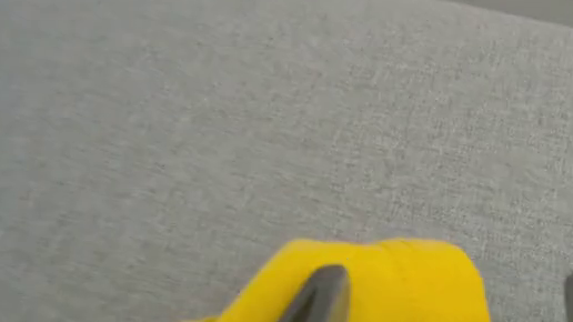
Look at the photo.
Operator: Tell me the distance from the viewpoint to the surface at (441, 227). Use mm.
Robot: Approx. 153 millimeters
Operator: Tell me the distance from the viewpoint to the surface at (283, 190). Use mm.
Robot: Approx. 170 millimeters
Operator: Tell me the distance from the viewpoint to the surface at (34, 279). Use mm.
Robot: Approx. 166 millimeters
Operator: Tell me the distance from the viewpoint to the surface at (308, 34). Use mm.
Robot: Approx. 213 millimeters
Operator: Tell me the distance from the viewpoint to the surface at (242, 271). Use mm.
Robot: Approx. 156 millimeters
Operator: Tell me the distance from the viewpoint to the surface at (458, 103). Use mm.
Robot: Approx. 181 millimeters
